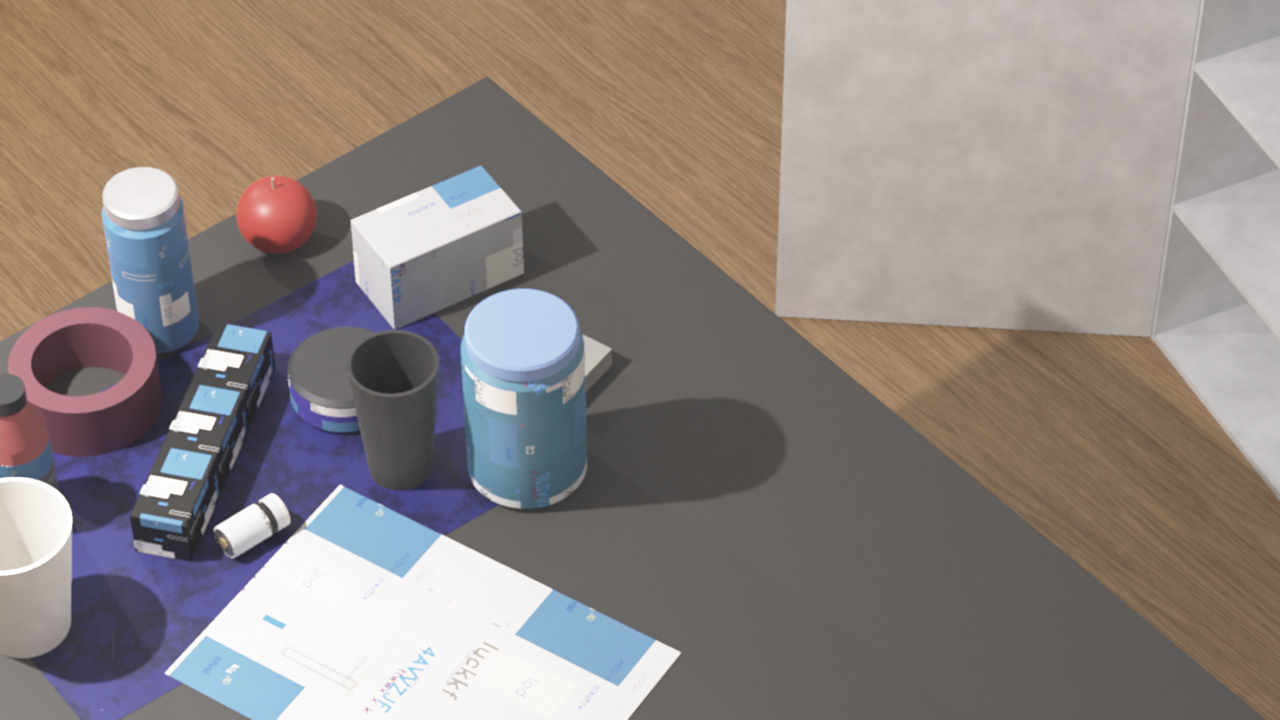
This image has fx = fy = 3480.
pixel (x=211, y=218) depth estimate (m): 3.9
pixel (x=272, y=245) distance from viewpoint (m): 2.7
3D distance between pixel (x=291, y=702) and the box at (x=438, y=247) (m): 0.4
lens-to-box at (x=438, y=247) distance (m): 2.7
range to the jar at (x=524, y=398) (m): 2.5
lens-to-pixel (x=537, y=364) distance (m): 2.5
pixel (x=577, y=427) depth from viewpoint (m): 2.5
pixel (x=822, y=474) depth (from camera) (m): 2.6
